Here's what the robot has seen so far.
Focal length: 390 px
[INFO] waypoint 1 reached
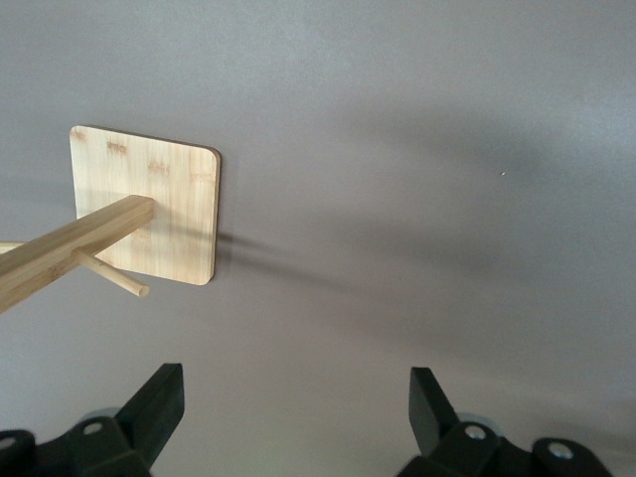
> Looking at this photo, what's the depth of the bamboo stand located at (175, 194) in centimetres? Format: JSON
{"answer_cm": 40.8}
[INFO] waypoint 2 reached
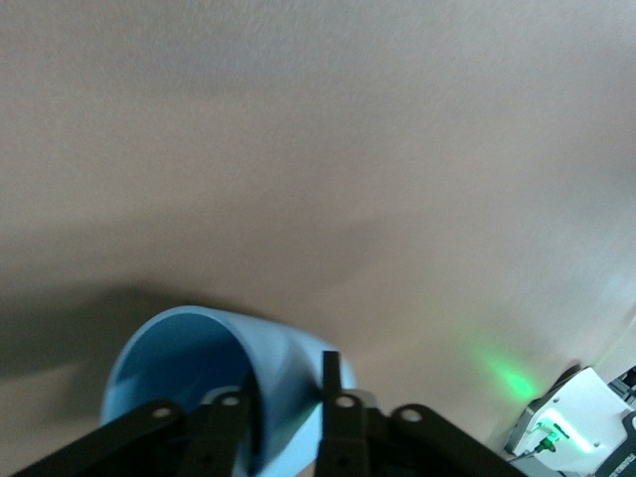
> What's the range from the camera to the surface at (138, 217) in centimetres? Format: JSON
{"answer_cm": 13.8}
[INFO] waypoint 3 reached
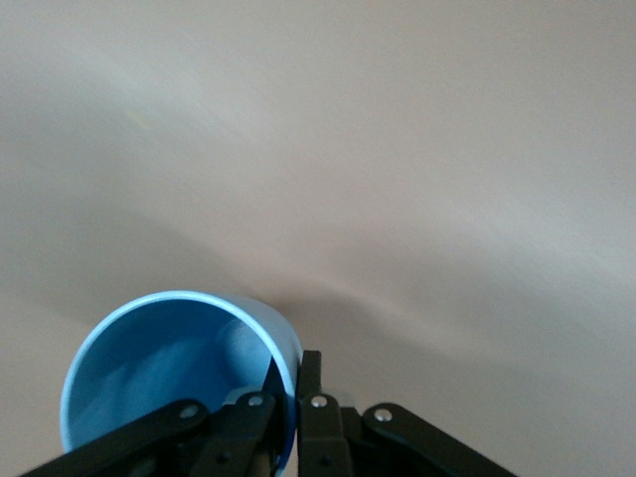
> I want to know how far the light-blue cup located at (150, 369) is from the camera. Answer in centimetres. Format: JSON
{"answer_cm": 16.1}
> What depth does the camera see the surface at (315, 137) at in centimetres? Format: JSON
{"answer_cm": 21.9}
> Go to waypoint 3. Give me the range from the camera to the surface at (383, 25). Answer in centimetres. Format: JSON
{"answer_cm": 20.9}
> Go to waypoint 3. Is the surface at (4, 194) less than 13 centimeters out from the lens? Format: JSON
{"answer": false}
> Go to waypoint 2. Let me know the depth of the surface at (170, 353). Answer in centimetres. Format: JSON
{"answer_cm": 15.5}
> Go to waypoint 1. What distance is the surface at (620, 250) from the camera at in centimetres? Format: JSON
{"answer_cm": 38.5}
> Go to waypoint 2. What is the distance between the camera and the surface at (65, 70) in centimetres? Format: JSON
{"answer_cm": 10.7}
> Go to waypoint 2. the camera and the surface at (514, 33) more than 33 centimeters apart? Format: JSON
{"answer": false}
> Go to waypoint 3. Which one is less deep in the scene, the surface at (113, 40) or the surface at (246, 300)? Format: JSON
{"answer": "surface at (246, 300)"}
